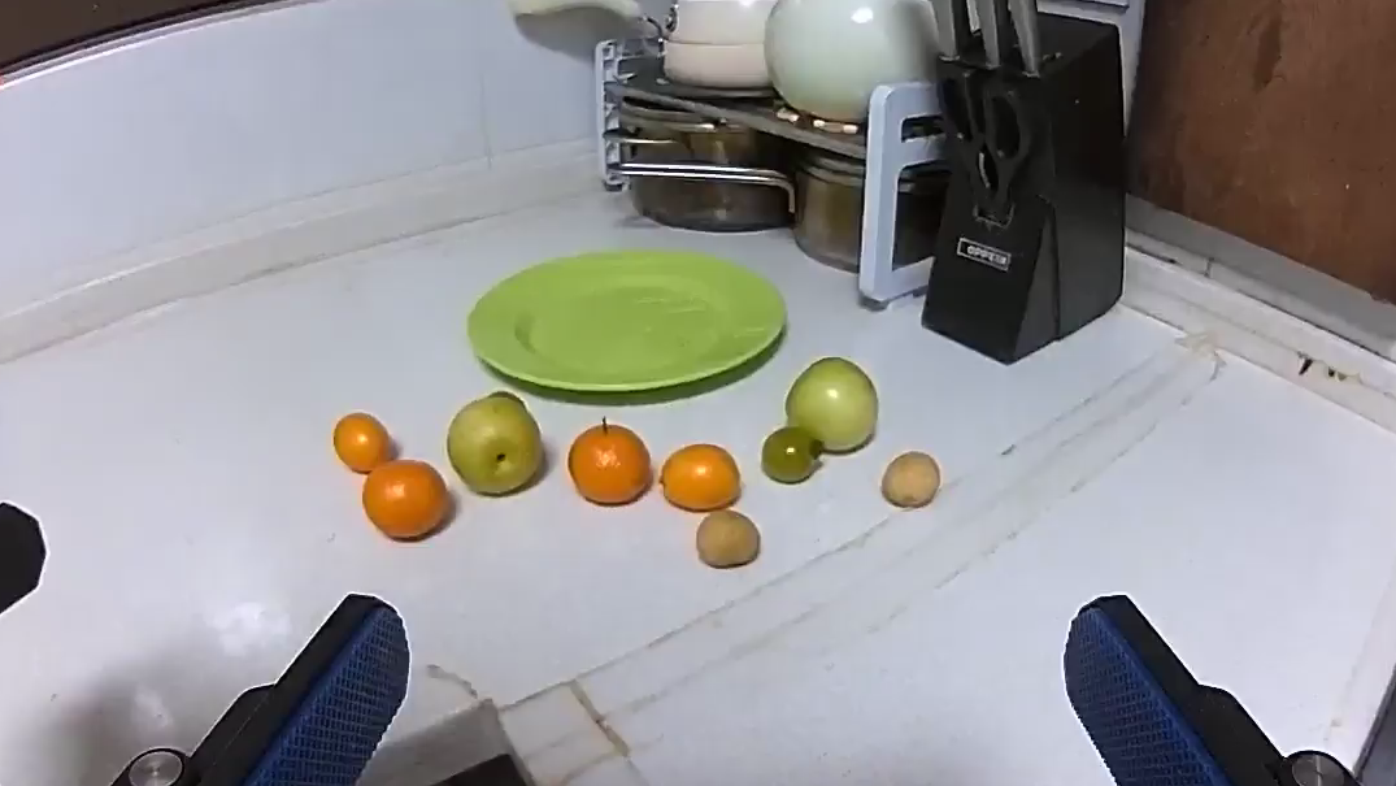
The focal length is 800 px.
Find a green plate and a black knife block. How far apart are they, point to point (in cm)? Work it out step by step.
Green plate: pixel (592, 320), depth ≈ 57.0 cm
Black knife block: pixel (1025, 256), depth ≈ 49.7 cm
Difference in the image plane ≈ 29.5 cm
Depth difference = 57.0 - 49.7 = 7.3 cm
Straight-line distance = sqrt(difference in the image plane^2 + depth difference^2) = sqrt(29.5^2 + 7.3^2) = 30.4 cm
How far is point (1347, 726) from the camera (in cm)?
24.5
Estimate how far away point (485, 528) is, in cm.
37.6
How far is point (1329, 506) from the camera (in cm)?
37.7
